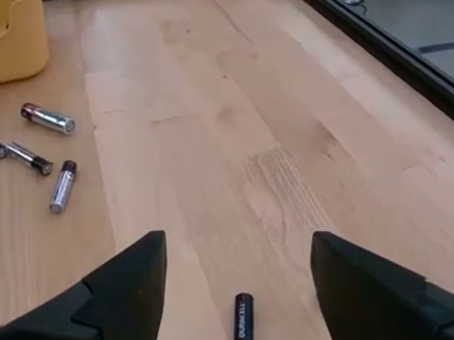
Suppose you drive the end effector forward by 0.1 meters. Would you still come up short of the dark gold-tipped battery at column 241, row 334? (Y/N)
N
